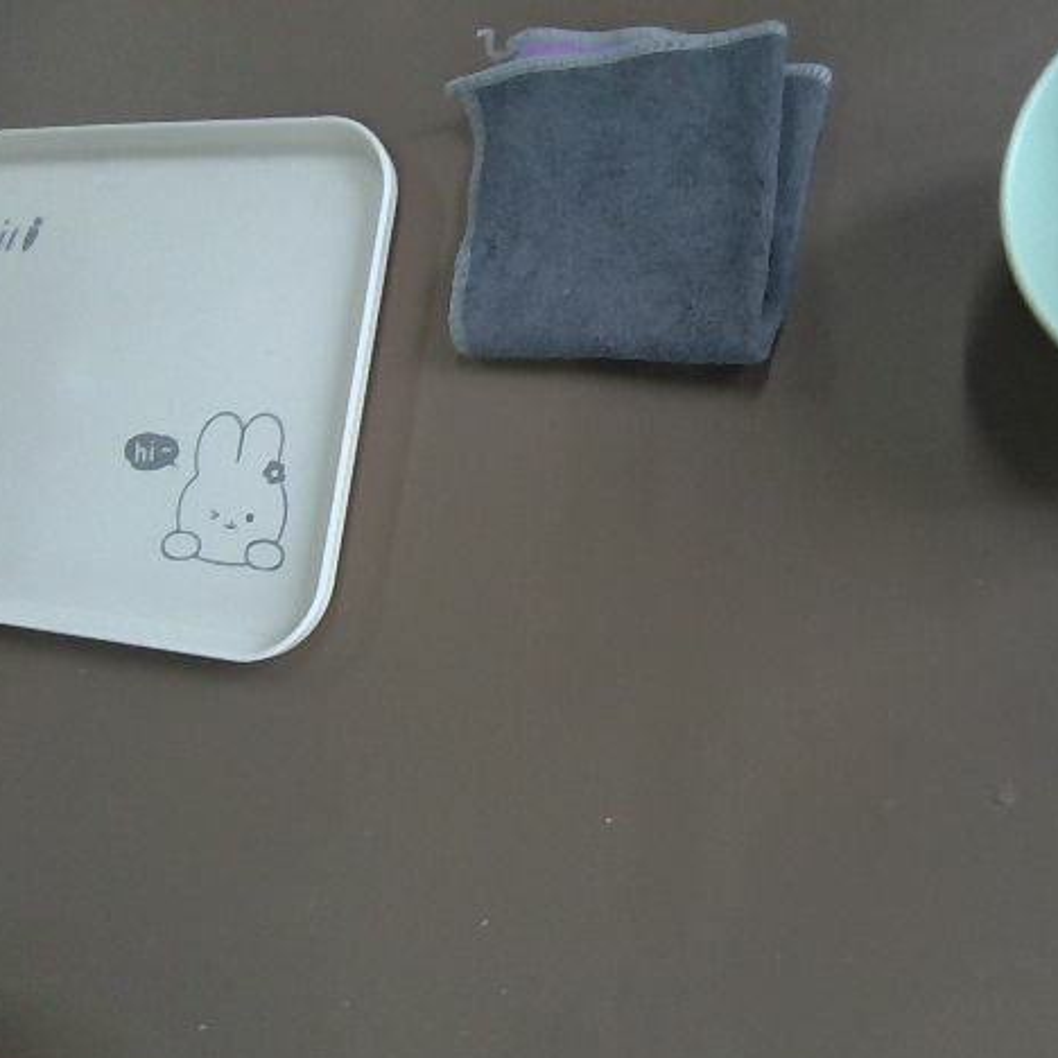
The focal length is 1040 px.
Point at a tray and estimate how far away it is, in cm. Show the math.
Position in the image: (166, 283)
Endpoints: (171, 123), (171, 649)
Size in the image = 649 − 123 = 526 px
True size ≈ 23.2 cm
Distance from the camera = focal length × true size / size in the image = 1040 × 23.2 / 526 = 45.9 cm
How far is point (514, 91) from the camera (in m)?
0.400
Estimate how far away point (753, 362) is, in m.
0.367
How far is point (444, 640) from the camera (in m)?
0.387
